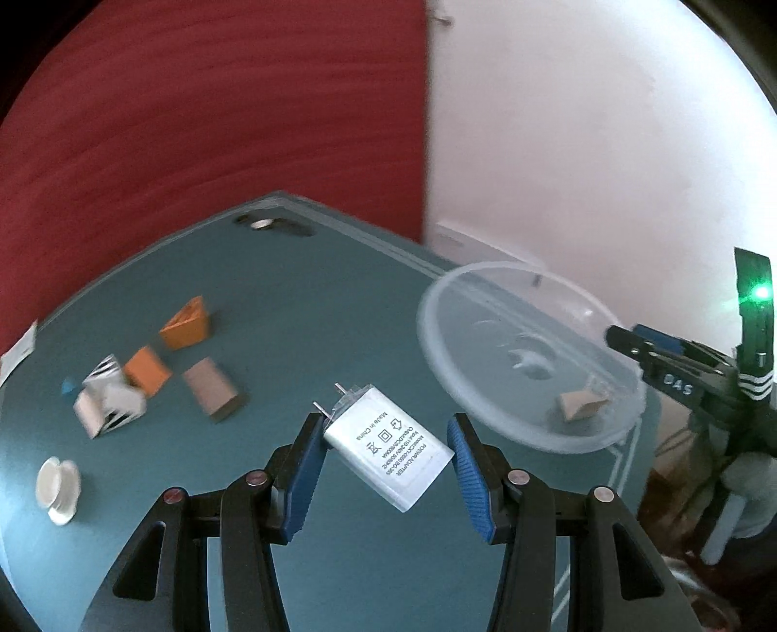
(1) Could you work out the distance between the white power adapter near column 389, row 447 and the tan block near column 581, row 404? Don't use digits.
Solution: Seven inches
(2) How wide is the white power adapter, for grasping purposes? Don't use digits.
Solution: One inch
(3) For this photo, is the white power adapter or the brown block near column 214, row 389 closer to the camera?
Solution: The white power adapter
